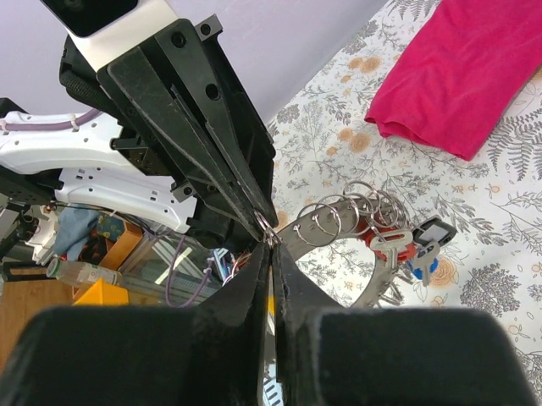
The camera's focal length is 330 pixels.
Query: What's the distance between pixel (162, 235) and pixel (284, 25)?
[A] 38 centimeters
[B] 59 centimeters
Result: [B] 59 centimeters
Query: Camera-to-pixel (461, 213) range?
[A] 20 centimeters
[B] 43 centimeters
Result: [B] 43 centimeters
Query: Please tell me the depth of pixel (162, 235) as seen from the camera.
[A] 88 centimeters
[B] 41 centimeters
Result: [A] 88 centimeters
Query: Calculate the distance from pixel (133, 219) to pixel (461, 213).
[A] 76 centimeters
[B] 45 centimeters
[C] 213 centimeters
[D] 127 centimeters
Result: [A] 76 centimeters
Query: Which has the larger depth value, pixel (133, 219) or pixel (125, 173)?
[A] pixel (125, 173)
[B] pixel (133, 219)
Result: [B] pixel (133, 219)
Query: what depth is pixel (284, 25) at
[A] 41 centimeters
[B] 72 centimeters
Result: [B] 72 centimeters
